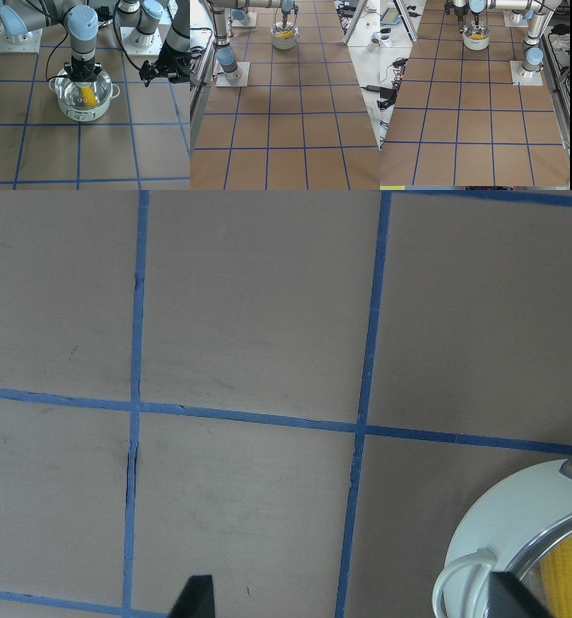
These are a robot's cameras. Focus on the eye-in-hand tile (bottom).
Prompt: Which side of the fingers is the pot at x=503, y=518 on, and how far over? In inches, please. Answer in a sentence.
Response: The off-center distance of the pot at x=503, y=518 from the gripper centerline is 5.9 in to the right.

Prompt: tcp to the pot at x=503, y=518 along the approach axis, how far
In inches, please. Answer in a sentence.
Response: The approach depth from the fingertips to the pot at x=503, y=518 is about 8.4 in.

